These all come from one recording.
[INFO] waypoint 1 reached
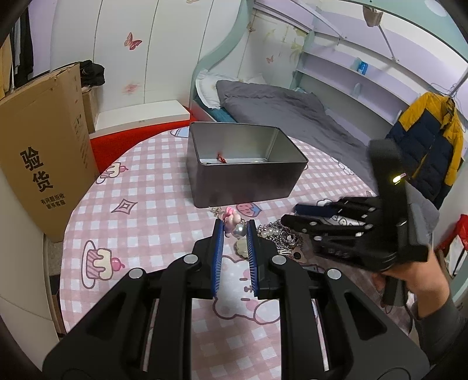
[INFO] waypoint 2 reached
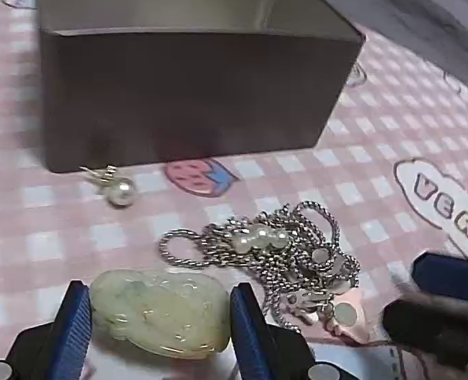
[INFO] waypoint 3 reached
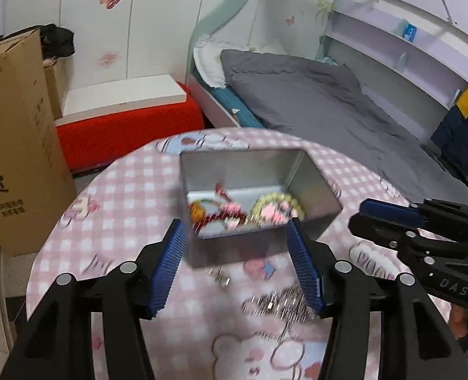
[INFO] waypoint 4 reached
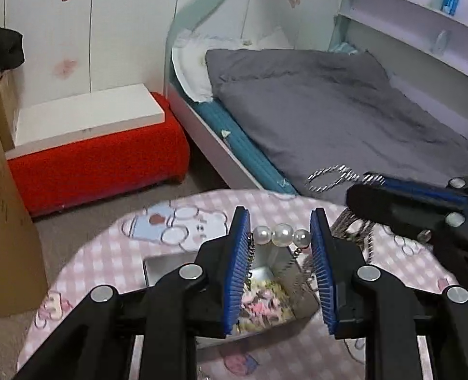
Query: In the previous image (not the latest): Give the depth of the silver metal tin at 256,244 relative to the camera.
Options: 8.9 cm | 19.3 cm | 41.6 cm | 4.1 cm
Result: 19.3 cm
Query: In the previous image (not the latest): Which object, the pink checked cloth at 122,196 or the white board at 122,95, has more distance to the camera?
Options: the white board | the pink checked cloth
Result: the white board
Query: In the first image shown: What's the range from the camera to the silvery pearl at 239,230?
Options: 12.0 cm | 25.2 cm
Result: 12.0 cm
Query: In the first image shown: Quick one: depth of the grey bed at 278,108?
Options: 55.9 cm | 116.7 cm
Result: 116.7 cm
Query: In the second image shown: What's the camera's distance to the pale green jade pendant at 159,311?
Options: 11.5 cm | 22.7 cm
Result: 11.5 cm
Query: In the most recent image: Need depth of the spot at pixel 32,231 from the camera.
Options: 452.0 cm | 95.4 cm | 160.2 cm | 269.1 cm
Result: 95.4 cm
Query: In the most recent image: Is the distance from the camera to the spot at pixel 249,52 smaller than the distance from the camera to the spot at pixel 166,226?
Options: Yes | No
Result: No
